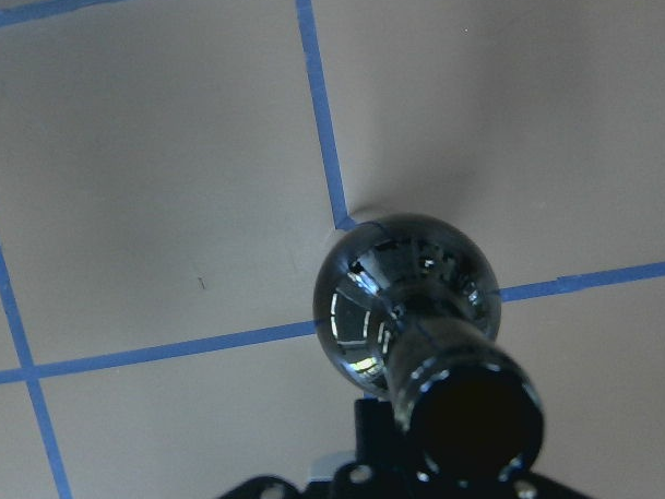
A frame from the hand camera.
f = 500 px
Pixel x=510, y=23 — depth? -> approximately 0.32 metres
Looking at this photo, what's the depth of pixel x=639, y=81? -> approximately 0.32 metres
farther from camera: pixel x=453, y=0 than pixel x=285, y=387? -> no
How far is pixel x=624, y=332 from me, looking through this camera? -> approximately 0.35 metres
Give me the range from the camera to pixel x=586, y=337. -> approximately 0.35 metres
